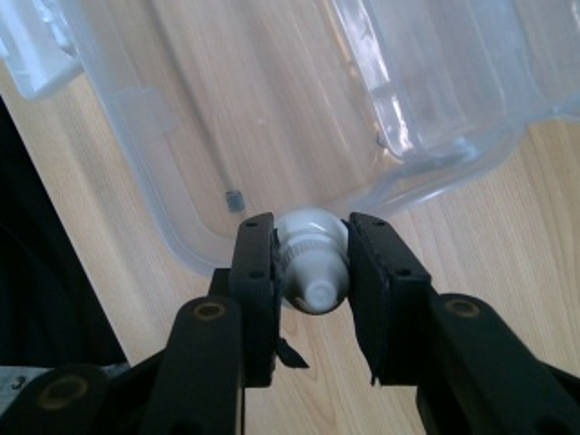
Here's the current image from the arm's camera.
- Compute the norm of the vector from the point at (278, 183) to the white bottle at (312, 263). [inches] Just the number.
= 7.7
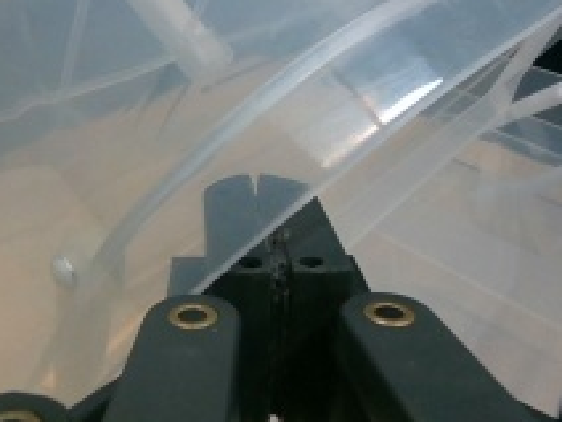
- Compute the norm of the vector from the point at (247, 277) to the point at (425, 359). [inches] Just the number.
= 1.2
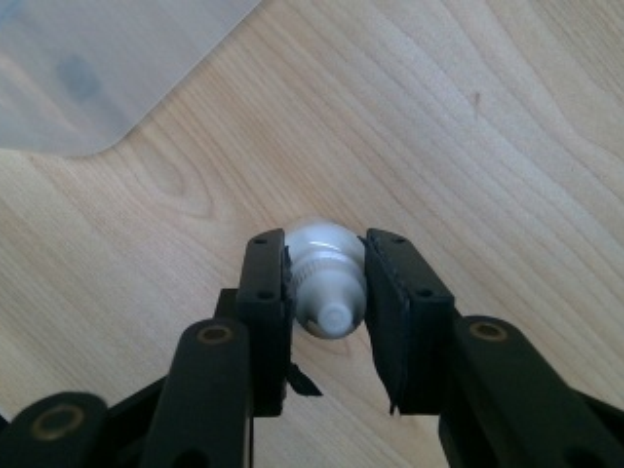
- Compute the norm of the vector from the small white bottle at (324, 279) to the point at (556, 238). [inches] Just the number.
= 4.7
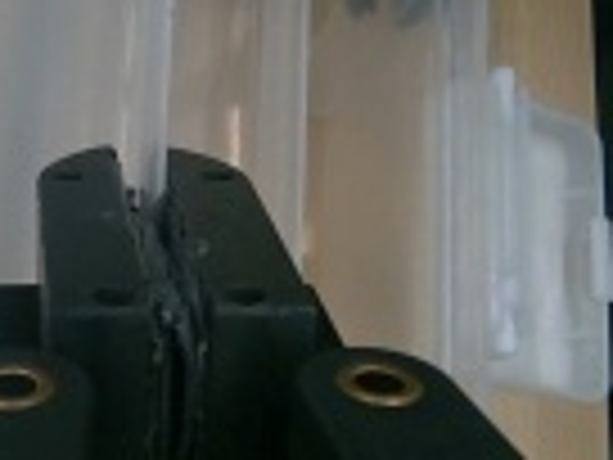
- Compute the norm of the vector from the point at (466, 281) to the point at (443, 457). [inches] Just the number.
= 5.4
